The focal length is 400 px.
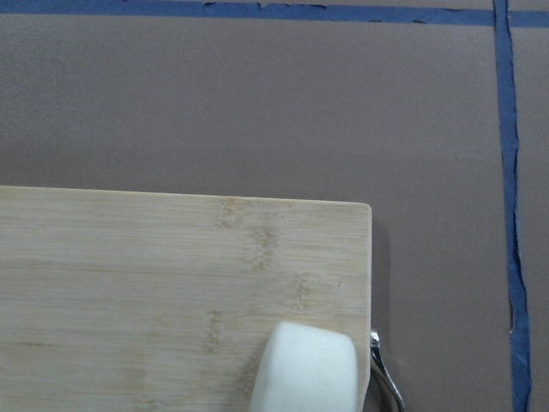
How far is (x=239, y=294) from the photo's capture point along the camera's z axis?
0.605 feet

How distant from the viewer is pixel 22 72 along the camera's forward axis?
220 mm

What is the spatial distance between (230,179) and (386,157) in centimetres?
8.3

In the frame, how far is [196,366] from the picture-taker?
180 mm

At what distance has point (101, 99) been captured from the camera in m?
0.217

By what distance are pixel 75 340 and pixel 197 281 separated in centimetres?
6.2

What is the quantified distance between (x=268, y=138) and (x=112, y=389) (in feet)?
0.465

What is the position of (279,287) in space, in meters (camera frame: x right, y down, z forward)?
(0.002, 0.036, 0.185)

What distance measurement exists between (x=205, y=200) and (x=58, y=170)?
0.278 feet

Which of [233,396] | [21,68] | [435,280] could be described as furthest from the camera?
[21,68]

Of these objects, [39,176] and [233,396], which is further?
[39,176]

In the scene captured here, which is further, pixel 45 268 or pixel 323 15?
pixel 323 15

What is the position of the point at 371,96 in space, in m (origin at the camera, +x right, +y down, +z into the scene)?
(0.052, -0.061, 0.216)

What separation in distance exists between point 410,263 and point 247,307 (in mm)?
85

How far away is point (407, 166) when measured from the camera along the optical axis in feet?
0.689

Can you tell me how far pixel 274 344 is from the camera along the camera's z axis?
0.164 meters

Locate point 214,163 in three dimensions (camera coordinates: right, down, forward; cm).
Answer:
(-3.2, -2.4, 21.1)

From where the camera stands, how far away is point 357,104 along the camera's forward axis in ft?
0.708

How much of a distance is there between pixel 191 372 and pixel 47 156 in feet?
0.445

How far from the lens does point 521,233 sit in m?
0.204

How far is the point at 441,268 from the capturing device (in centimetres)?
20.1

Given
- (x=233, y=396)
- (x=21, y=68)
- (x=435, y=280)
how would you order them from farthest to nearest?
(x=21, y=68)
(x=435, y=280)
(x=233, y=396)

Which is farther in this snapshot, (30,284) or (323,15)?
(323,15)
